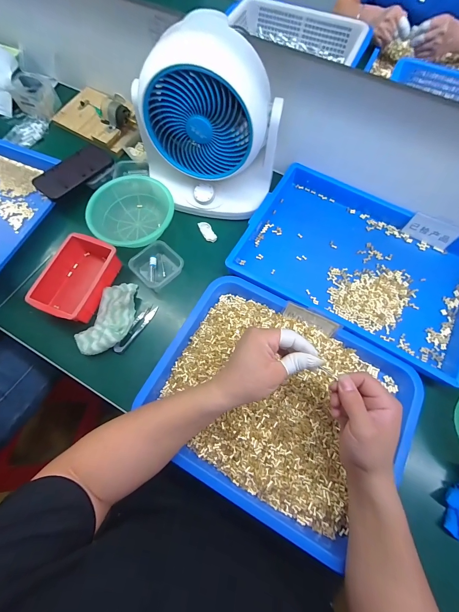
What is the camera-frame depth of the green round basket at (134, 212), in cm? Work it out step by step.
Opposite edges: (85, 211), (174, 211)
Real span parallel to the image plane ≈ 17.8 cm
Span in the image = 174 − 85 = 89 px
Focal length ≈ 270 px
Distance from the camera = focal length × real span ÷ span in the image = 270 × 17.8 ÷ 89 = 54.0 cm
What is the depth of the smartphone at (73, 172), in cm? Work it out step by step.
Opposite edges: (40, 192), (107, 152)
Real span parallel to the image plane ≈ 16.5 cm
Span in the image = √((107 − 40)² + (192 − 152)²) = 78 px
Distance from the camera = focal length × real span ÷ span in the image = 270 × 16.5 ÷ 78 = 57.1 cm
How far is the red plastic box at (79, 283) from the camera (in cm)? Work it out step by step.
Opposite edges: (99, 239), (53, 316)
Real span parallel to the image plane ≈ 16.5 cm
Span in the image = √((99 − 53)² + (316 − 239)²) = 90 px
Distance from the camera = focal length × real span ÷ span in the image = 270 × 16.5 ÷ 90 = 49.5 cm
